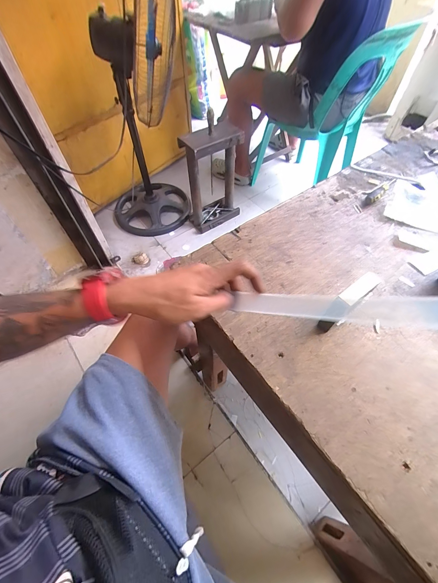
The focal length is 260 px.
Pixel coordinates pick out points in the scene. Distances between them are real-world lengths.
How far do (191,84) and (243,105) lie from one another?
2.572 ft

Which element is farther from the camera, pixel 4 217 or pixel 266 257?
pixel 4 217

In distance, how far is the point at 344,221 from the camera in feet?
1.653

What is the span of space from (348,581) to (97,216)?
5.618 ft

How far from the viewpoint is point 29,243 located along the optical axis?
0.879 meters

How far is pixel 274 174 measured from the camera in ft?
5.486

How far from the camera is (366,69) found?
100.4 cm

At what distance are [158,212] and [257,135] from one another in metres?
1.052

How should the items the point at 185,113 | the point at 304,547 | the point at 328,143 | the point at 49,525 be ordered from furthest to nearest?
1. the point at 185,113
2. the point at 328,143
3. the point at 304,547
4. the point at 49,525

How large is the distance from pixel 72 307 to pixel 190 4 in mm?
1953

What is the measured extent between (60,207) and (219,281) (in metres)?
0.822

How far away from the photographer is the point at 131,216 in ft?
4.844

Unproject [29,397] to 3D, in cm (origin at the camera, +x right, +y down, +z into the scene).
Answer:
(-56.5, 31.5, 78.5)

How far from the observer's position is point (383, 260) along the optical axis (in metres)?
0.453

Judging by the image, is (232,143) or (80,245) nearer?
(80,245)

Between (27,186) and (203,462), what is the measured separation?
93.4cm

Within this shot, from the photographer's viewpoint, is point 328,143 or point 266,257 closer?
point 266,257

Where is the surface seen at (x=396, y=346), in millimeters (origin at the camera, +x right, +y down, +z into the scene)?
(249, 77, 368)

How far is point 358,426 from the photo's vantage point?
31.3cm

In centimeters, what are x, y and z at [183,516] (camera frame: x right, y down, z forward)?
(-5.2, 32.5, 38.3)

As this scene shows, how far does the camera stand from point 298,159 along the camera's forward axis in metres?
1.727

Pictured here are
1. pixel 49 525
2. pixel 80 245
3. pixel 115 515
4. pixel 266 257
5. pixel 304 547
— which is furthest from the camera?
pixel 80 245

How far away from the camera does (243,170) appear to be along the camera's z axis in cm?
164.0
